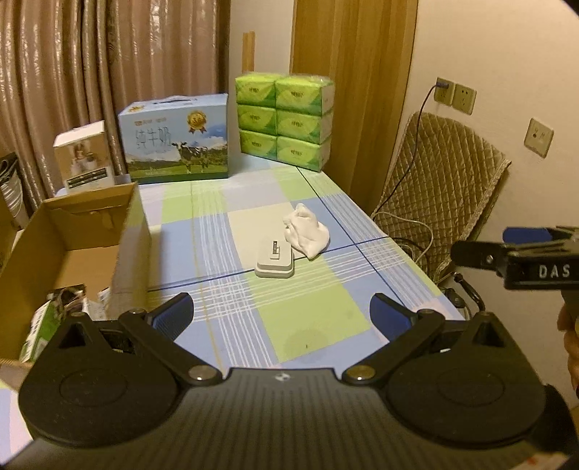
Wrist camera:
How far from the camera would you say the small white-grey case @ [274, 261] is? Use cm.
43.9 cm

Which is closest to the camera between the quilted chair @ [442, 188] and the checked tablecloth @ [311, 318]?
The checked tablecloth

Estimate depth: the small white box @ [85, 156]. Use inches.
19.3 in

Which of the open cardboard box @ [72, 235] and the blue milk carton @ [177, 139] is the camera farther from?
The blue milk carton

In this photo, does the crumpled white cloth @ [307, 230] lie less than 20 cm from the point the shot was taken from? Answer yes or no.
No

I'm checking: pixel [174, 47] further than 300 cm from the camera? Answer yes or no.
No

